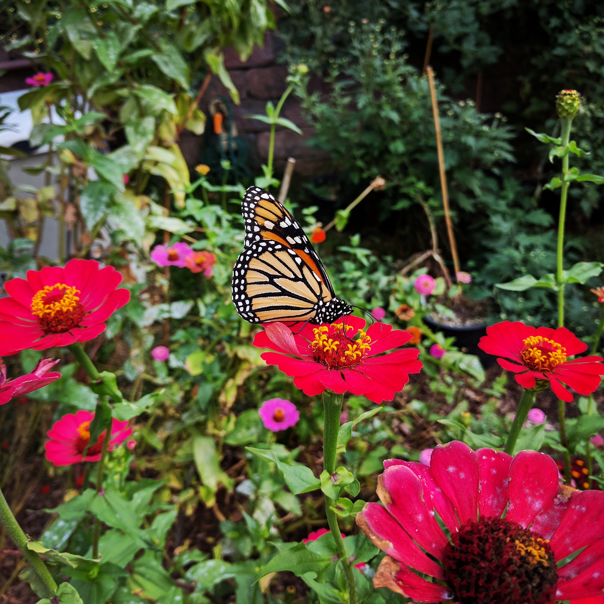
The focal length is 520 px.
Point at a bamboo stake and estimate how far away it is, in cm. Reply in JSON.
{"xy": [442, 172], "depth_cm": 99.4}
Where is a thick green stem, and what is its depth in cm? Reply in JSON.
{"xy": [561, 221], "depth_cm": 42.6}
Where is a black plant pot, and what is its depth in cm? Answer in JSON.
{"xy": [465, 339], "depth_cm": 99.7}
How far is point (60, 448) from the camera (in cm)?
43.6
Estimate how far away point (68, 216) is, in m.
0.678
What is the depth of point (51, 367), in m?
0.304
